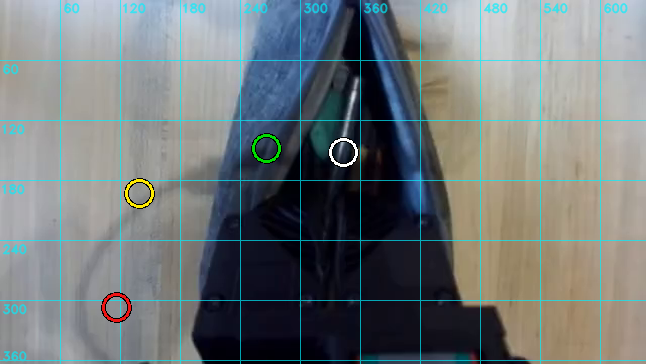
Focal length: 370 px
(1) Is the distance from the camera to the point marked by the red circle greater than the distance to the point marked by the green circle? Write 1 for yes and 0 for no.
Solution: 1
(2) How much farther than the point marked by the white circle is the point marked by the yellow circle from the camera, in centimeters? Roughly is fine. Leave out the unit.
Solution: 4
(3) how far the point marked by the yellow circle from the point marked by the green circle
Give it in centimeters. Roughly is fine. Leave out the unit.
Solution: 10
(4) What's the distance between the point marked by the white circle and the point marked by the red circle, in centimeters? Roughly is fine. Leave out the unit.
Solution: 18
